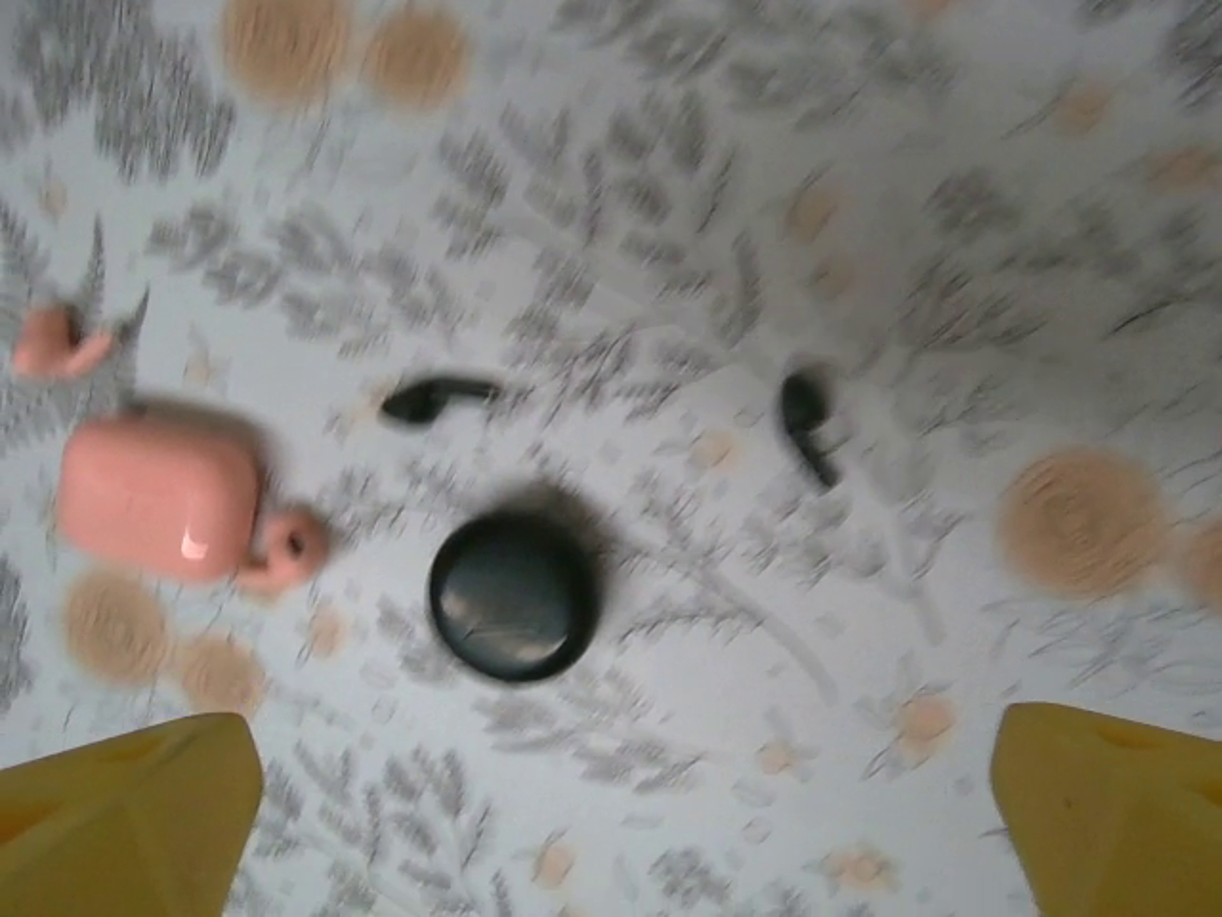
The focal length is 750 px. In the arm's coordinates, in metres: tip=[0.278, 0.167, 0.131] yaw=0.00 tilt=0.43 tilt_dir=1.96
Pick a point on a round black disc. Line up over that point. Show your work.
Round black disc: at (510, 577)
Going straight down, the gripper lands at: (691, 565)
Offset right in the image: about -0.048 m
Offset up in the image: about -0.001 m
Image right, in the arm's axes = (cos(yaw), sin(yaw)) = (cos(0.00), sin(0.00)) = (1.000, 0.000)
Image up, in the arm's axes = (-sin(yaw), cos(yaw)) = (0.000, 1.000)
Move = offset right * image right + offset up * image up = -0.048 * (1.000, 0.000) + (-0.001) * (0.000, 1.000) = (-0.048, -0.001) m
New position = tip + move = (0.278, 0.167) + (-0.048, -0.001) = (0.230, 0.166) m
Distance to move = sqrt((-0.048)^2 + (-0.001)^2) = 0.048 m
Lined up before moving (within 0.02 m)? 0.048 >= 0.02, so no
